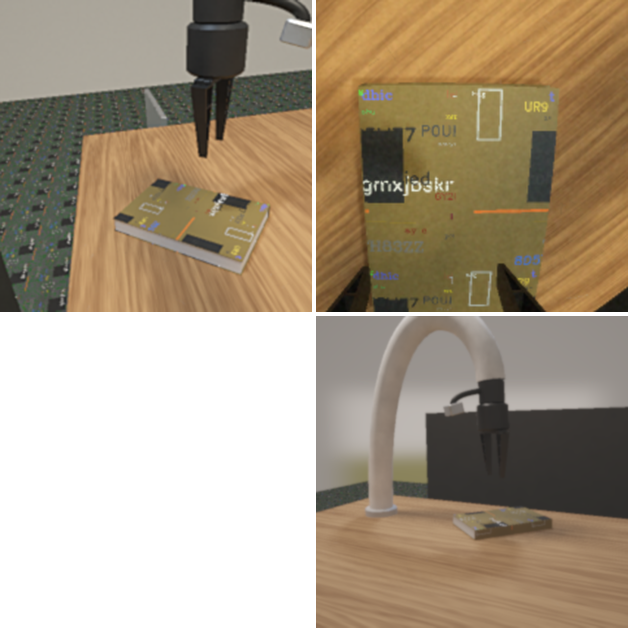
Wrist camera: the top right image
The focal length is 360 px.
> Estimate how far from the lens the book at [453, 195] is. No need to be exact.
The depth is 27 cm.
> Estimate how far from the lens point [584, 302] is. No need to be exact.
The depth is 34 cm.
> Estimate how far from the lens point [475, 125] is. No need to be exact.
The depth is 26 cm.
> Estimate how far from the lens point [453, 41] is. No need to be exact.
The depth is 26 cm.
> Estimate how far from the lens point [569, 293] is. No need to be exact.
The depth is 34 cm.
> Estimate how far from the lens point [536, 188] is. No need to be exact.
The depth is 27 cm.
